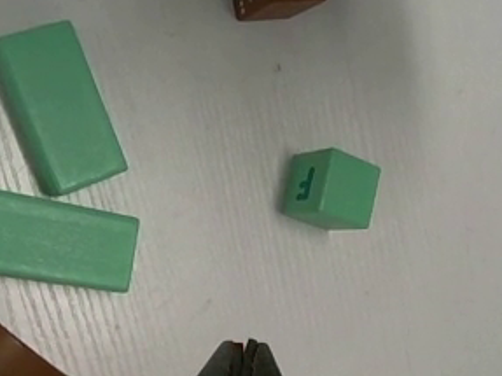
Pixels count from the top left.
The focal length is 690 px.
Of the green rectangular block near 41,70 or the green cube near 333,184, which one would someone be wrong to call the one on the right in this photo?
the green rectangular block
From the camera's angle, does the green rectangular block near 41,70 head right if it's pushed away from the green cube near 333,184?
no
